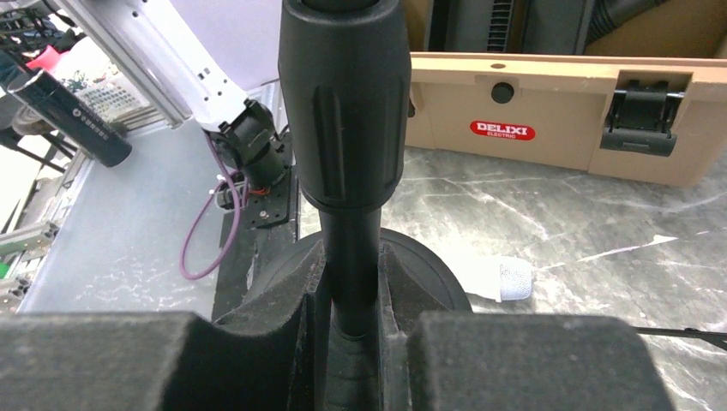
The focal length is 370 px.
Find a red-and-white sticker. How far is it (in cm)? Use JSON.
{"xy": [511, 132], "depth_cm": 45.5}
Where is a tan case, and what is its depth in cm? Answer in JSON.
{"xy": [564, 85], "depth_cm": 34.4}
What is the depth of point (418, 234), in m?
0.48
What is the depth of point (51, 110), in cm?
67.6
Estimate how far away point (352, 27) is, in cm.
6.1
